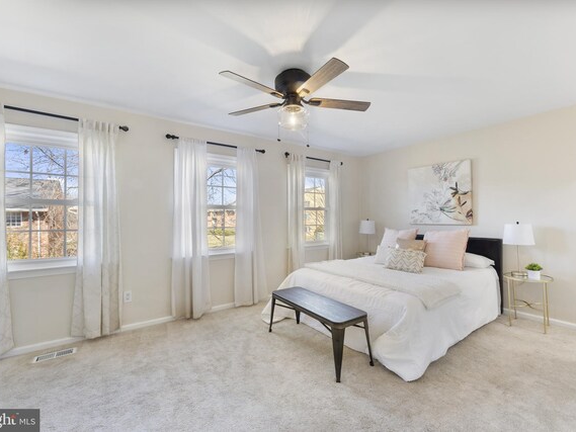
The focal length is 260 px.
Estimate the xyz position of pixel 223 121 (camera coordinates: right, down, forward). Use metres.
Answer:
(-0.82, -1.20, 3.37)

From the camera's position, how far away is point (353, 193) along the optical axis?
5109mm

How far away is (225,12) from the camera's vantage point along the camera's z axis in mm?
1554

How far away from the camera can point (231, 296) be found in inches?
146

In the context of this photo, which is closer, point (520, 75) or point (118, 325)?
point (520, 75)

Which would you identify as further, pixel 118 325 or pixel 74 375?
pixel 118 325

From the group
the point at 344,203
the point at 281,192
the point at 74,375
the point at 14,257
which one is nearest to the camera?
the point at 74,375

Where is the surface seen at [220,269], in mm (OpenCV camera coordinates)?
(-927, 738, 3635)

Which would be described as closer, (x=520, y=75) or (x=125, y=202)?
(x=520, y=75)

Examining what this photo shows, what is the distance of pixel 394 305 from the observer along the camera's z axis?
83.8 inches

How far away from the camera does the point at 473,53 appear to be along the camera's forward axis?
1896 millimetres

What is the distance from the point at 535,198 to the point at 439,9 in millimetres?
2729

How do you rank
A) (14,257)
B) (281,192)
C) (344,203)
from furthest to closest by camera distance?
(344,203) > (281,192) > (14,257)

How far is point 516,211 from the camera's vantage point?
3.18 m

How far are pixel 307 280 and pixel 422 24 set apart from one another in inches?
95.4

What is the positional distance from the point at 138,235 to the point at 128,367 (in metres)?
1.39

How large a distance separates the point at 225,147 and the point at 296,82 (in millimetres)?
1855

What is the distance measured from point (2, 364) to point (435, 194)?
518 centimetres

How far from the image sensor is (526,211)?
3094mm

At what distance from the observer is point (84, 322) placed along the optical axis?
2.69 m

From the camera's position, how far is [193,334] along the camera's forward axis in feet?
9.34

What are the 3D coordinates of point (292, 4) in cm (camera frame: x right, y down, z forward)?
(3, -119, 148)

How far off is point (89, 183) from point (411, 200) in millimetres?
4314
